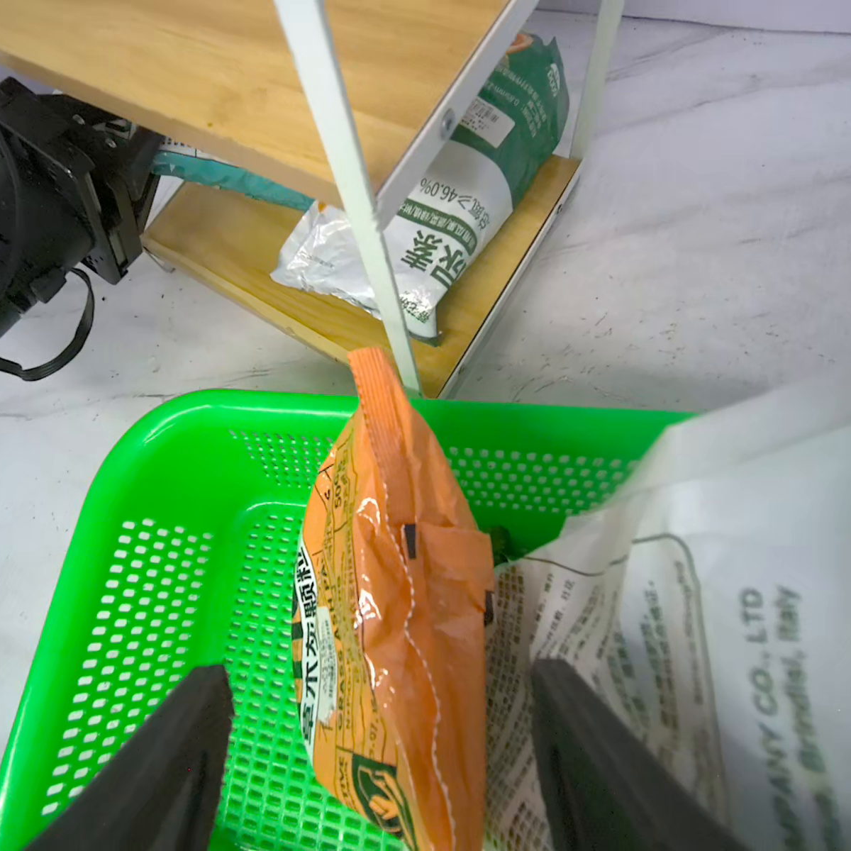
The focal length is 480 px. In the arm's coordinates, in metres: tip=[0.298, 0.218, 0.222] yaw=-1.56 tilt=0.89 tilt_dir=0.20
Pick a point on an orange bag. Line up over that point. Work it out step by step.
Orange bag: pixel (386, 590)
Going straight down, the gripper lands at: (409, 674)
Offset right in the picture: about -0.007 m
Offset up in the picture: about 0.021 m
Picture right, in the arm's axes = (cos(yaw), sin(yaw)) = (cos(-1.56), sin(-1.56)) = (0.011, -1.000)
Picture up, in the arm's axes = (-sin(yaw), cos(yaw)) = (1.000, 0.011)
Move = offset right * picture right + offset up * picture up = -0.007 * (0.011, -1.000) + 0.021 * (1.000, 0.011) = (0.021, 0.007) m
Target = tip + move = (0.298, 0.218) + (0.021, 0.007) = (0.319, 0.225) m
Distance to move = sqrt(0.021^2 + 0.007^2) = 0.022 m
Already lined up (within 0.02 m)? 0.022 >= 0.02, so no
